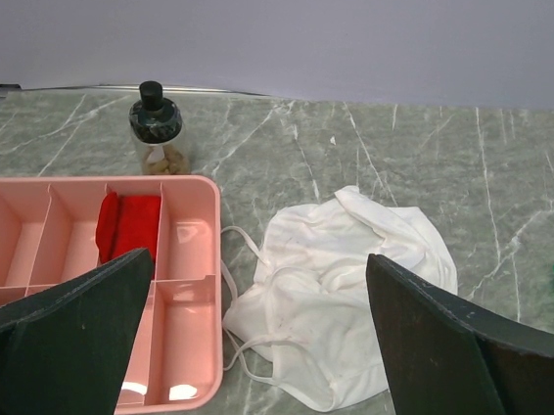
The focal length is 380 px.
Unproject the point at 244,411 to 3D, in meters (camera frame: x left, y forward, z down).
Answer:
(0.033, 0.376, 0.204)

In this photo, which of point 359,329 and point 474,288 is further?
point 474,288

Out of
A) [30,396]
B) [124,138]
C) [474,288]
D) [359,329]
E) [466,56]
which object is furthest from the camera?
[466,56]

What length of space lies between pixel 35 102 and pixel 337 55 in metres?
0.466

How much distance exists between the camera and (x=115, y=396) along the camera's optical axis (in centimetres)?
11.6

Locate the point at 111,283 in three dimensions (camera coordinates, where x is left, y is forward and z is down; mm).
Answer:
(49, 113, 23)

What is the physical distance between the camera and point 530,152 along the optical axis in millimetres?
627

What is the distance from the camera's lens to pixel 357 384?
1.295 ft

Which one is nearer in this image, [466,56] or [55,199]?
[55,199]

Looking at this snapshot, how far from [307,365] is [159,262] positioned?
0.611 feet

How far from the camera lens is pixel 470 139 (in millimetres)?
629

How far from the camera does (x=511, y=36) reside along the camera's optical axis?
574 millimetres

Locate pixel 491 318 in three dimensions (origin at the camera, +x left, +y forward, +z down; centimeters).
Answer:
(-4.8, 8.5, 2.5)

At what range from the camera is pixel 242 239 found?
0.483m

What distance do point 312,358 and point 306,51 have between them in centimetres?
43.5

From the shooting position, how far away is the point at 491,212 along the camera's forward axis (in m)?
0.549

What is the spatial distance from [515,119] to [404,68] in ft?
0.760

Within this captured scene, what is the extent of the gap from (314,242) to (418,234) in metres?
0.135

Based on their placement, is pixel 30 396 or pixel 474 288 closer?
pixel 30 396

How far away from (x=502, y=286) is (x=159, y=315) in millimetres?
419

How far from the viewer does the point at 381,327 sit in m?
0.128

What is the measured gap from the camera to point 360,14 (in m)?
0.534

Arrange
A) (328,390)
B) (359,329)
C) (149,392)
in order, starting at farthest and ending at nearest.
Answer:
(359,329)
(328,390)
(149,392)
